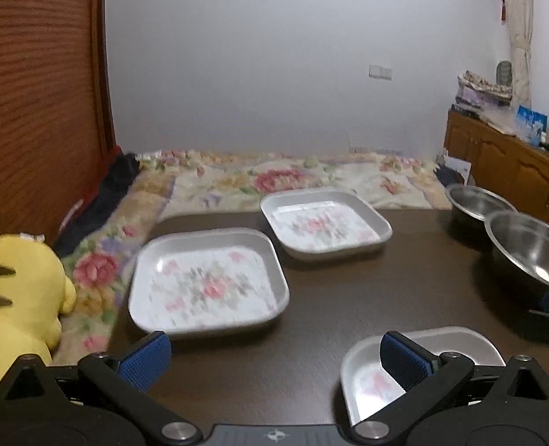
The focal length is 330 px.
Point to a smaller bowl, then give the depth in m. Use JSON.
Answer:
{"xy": [477, 202], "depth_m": 0.476}

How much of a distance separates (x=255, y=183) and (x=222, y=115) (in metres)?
1.063

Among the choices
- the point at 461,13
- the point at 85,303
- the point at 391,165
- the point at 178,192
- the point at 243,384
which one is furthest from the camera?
the point at 461,13

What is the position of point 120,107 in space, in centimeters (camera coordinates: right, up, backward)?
(-106.4, 82.9, -201.0)

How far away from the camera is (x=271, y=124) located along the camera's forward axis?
2.167 m

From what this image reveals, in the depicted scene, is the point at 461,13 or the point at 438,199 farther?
the point at 461,13

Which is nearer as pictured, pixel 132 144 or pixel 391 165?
pixel 391 165

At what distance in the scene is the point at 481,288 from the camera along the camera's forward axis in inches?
13.03

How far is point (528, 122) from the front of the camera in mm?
1524

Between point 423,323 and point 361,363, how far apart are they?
9.2 centimetres

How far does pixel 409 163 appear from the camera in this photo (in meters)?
1.496

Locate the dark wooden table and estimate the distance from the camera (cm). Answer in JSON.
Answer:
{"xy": [340, 301], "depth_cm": 31.5}

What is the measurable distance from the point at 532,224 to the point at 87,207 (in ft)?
3.706

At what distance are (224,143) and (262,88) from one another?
0.457 metres

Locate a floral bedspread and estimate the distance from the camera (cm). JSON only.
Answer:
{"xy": [274, 182], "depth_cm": 126.7}

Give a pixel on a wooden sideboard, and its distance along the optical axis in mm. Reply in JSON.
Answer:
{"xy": [538, 182], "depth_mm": 1286}

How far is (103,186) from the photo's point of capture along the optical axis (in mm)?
1069

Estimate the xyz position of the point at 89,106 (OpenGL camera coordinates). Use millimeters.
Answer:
(-686, 454, -1033)

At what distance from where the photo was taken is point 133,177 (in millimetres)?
1160

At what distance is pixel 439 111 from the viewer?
2140 millimetres

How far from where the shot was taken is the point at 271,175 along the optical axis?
4.339 ft
